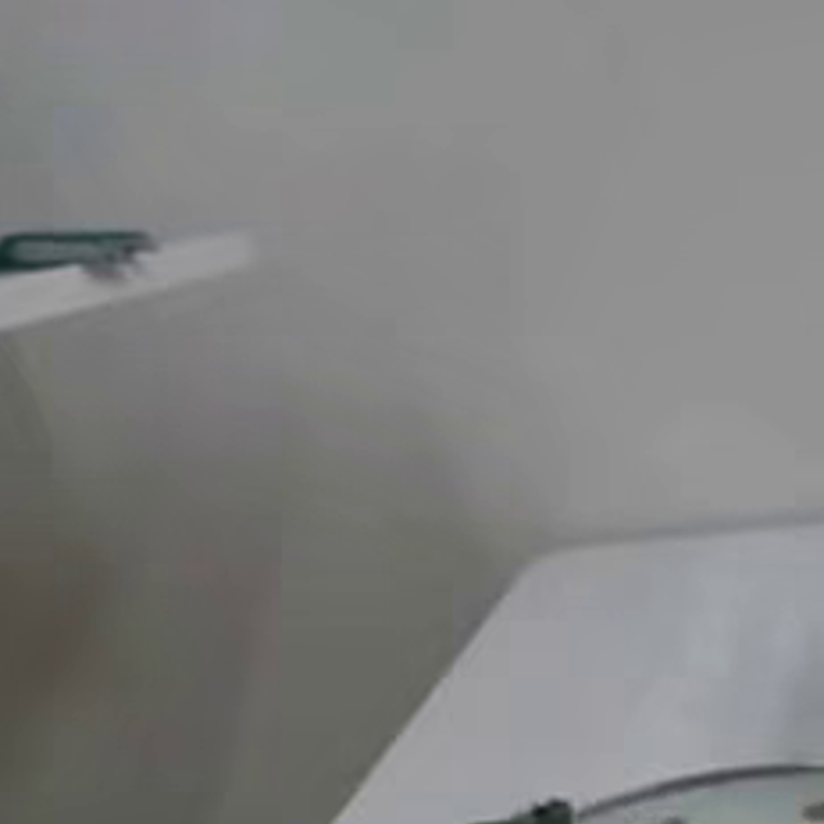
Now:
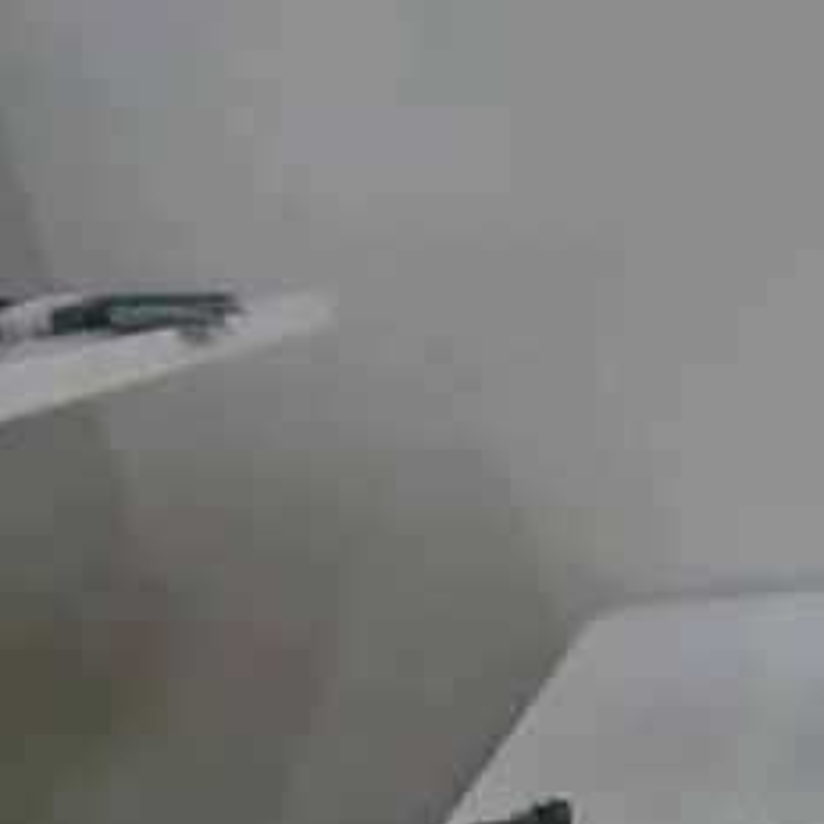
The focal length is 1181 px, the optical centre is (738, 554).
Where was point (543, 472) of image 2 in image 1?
[479, 415]
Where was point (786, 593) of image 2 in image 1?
[725, 533]
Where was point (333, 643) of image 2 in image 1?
[271, 593]
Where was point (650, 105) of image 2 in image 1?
[576, 37]
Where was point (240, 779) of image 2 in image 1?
[182, 732]
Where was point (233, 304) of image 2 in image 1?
[145, 242]
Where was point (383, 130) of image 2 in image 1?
[303, 65]
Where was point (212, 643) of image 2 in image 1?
[147, 595]
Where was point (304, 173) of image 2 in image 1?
[224, 110]
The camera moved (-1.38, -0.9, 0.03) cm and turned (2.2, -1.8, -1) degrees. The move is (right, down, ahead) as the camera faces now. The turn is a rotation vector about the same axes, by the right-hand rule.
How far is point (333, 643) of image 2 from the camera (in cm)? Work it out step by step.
Same point in image 1: (271, 593)
Lens distortion: small
Corrected for the turn = (271, 593) rotated by (-2.2, 1.8, 1) degrees = (312, 630)
Disparity in x = 312 - 333 = -21 px
Pixels from centre = 312 - 738 = -426 px
Depth = (focal length * move right - pixels from centre * move ahead) / disparity = (1181 * (-1.38) - (-426) * 0.03) / (-21) = (-1629.78 - (-12.78)) / (-21) = -1617 / (-21) = 77.0 cm
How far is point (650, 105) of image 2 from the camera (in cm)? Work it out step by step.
Same point in image 1: (576, 37)
Lens distortion: small
Corrected for the turn = (576, 37) rotated by (-2.2, 1.8, 1) degrees = (624, 90)
Disparity in x = 624 - 650 = -26 px
Pixels from centre = 624 - 738 = -114 px
Depth = (focal length * move right - pixels from centre * move ahead) / disparity = (1181 * (-1.38) - (-114) * 0.03) / (-26) = (-1629.78 - (-3.42)) / (-26) = -1626.36 / (-26) = 62.6 cm
